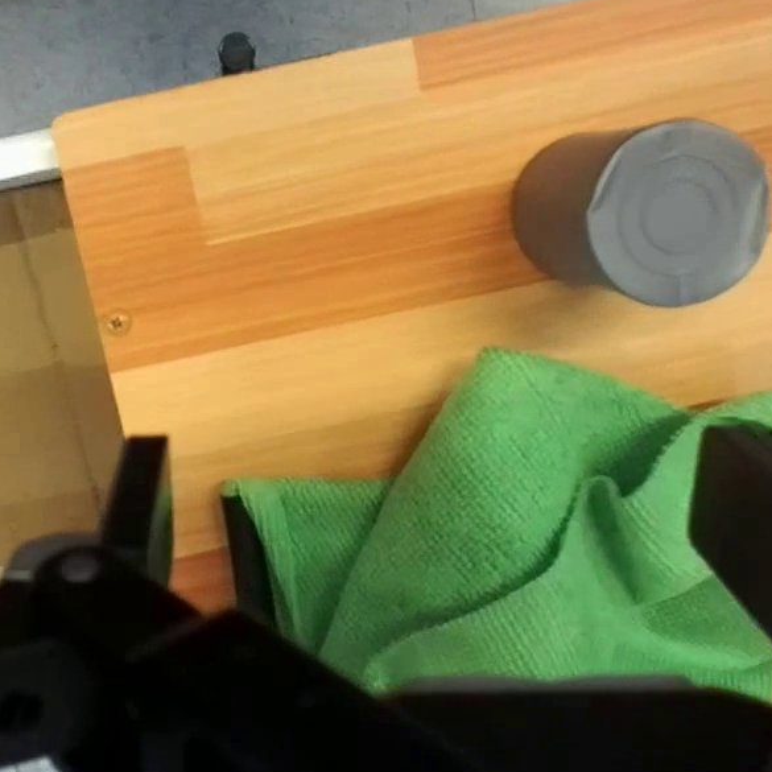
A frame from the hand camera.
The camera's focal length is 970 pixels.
narrower than 6 cm, the grey cylinder?

Yes.

Which is nearer to the camera, would you say: the grey cylinder or the green towel? Answer in a sentence.

That would be the grey cylinder.

